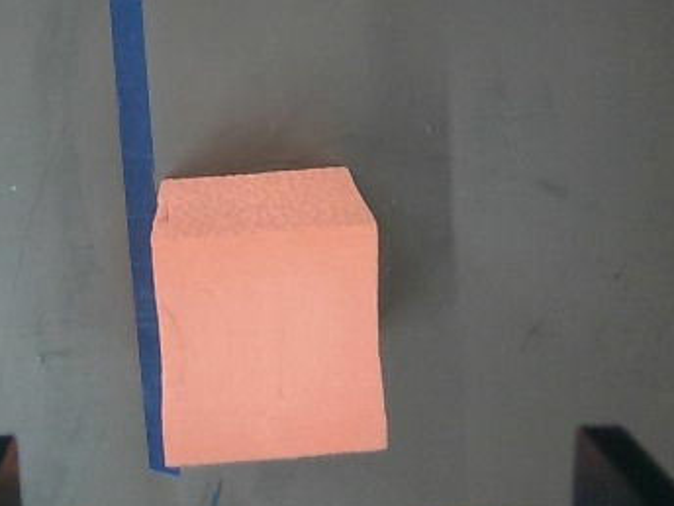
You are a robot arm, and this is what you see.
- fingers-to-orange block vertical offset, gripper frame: up 1.5 centimetres
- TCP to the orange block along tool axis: 7.7 centimetres
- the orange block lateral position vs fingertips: left 0.2 centimetres
